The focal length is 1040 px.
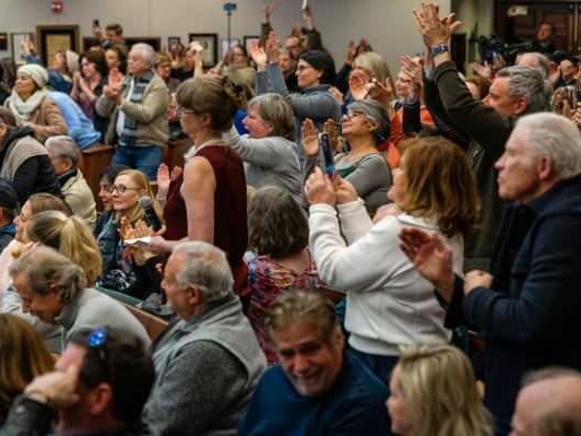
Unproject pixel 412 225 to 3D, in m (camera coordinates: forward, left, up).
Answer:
(2.99, -0.35, -0.02)

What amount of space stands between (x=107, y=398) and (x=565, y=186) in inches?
50.6

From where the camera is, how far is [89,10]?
14.4 meters

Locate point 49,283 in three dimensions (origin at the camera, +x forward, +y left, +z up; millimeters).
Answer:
(3737, 865, -235)

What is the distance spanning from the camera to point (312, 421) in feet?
9.10

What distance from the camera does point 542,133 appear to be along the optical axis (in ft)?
8.90

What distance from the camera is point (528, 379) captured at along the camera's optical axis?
2.25 metres

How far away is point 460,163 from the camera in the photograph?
3028mm

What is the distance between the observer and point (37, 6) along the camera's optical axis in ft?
46.8

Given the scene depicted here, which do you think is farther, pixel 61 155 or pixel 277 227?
pixel 61 155

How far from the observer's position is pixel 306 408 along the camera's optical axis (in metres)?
2.82

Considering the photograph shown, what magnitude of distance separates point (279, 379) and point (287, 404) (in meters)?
0.09

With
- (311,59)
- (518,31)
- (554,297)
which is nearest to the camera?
(554,297)

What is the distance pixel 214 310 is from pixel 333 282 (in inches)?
16.3

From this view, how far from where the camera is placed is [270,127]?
567 centimetres

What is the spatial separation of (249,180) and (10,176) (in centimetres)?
170

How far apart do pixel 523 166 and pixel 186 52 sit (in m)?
9.57

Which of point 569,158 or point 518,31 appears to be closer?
point 569,158

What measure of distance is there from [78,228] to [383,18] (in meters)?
10.5

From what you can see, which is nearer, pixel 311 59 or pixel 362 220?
pixel 362 220

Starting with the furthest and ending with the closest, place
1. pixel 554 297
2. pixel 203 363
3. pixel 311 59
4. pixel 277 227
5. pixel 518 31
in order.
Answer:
1. pixel 518 31
2. pixel 311 59
3. pixel 277 227
4. pixel 203 363
5. pixel 554 297

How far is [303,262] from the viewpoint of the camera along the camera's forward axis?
13.6 ft

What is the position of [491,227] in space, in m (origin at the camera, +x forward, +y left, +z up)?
(3.85, -0.74, -0.04)
